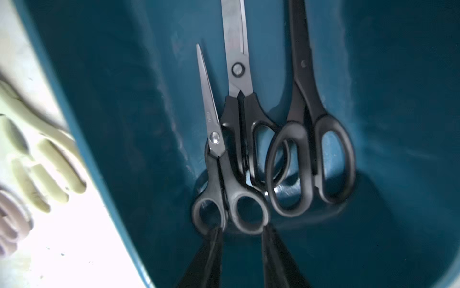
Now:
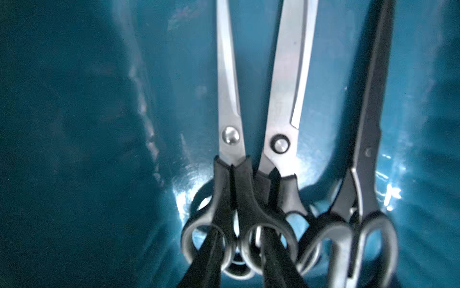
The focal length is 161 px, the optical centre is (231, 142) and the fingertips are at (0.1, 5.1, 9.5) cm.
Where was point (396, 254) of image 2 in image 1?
[353, 146]
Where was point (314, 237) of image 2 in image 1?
[277, 136]
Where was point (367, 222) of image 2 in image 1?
[319, 119]
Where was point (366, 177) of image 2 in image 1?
[308, 85]
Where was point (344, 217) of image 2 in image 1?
[298, 120]
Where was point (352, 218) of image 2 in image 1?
[308, 121]
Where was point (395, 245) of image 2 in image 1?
[348, 140]
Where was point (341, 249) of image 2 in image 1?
[302, 147]
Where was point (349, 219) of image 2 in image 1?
[303, 122]
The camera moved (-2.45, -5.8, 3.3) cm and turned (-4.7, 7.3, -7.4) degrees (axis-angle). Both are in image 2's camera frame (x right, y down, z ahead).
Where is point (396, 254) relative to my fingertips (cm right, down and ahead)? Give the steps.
Match in image 1: (353, 146)
Lens distortion: small
With the camera's turn undone = (353, 146) rotated by (4.7, -7.3, 7.4) degrees = (323, 146)
Disparity in y = 146 - 254 = -108 px
Pixels from centre = 146 - 142 = 4 px
Depth = (focal length * move down - pixels from centre * move ahead) / disparity = (161 * (-5.8) - 4 * 3.3) / (-108) = (-933.8 - 13.2) / (-108) = -947 / (-108) = 8.8 cm
Right of the camera ≈ 9.0 cm
Down from the camera ≈ 5.7 cm
From the fingertips = (right, down, depth) - fingertips = (9.0, 5.7, 8.8) - (0.1, 5.1, 9.5) = (8.9, 0.6, -0.7) cm
If I closed now, would that point be between the fingertips? no
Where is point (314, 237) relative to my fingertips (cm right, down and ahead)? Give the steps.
Match in image 1: (277, 136)
Lens distortion: small
With the camera's turn undone = (277, 136) rotated by (4.7, -7.3, 7.4) degrees = (257, 128)
Disparity in y = 128 - 237 = -109 px
Pixels from centre = 128 - 142 = -14 px
Depth = (focal length * move down - pixels from centre * move ahead) / disparity = (161 * (-5.8) - (-14) * 3.3) / (-109) = (-933.8 - (-46.2)) / (-109) = -887.6 / (-109) = 8.1 cm
Right of the camera ≈ 4.2 cm
Down from the camera ≈ 4.5 cm
From the fingertips = (right, down, depth) - fingertips = (4.2, 4.5, 8.1) - (0.1, 5.1, 9.5) = (4.1, -0.6, -1.4) cm
If I closed now, would that point be between the fingertips? maybe
